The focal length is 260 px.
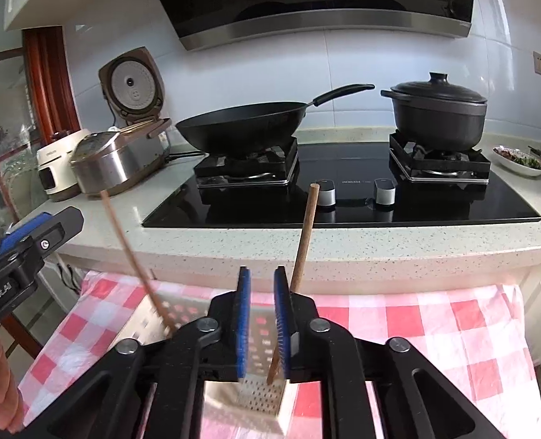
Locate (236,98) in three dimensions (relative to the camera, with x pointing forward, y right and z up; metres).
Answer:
(0.803, -0.112, 0.412)

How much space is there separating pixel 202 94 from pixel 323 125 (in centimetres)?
43.6

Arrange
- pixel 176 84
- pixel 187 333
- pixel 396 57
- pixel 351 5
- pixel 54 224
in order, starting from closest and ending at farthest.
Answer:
pixel 187 333
pixel 54 224
pixel 351 5
pixel 396 57
pixel 176 84

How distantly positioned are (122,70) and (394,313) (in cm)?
102.5

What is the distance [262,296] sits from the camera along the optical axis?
38.4cm

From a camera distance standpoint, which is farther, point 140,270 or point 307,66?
point 307,66

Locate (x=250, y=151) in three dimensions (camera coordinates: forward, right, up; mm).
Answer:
(524, -42, 143)

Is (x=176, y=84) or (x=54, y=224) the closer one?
(x=54, y=224)

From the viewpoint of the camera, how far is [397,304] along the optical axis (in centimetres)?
34.2

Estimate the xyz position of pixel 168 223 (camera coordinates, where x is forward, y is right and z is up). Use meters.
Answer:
(0.457, -0.190, -0.008)

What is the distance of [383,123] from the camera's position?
753 mm

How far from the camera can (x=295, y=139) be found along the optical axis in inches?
25.24

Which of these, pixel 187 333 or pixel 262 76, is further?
pixel 262 76

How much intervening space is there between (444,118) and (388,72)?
395 millimetres

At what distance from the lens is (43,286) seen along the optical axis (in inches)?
36.85

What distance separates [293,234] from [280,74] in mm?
601

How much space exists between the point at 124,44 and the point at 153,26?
161 mm

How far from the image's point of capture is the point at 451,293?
1.080ft

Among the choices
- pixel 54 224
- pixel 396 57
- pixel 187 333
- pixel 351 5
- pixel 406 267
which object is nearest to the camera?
pixel 187 333

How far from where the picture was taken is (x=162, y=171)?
772 mm

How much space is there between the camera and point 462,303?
30.8cm

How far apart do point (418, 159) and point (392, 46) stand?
46.2cm

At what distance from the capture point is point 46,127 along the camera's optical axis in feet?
2.735
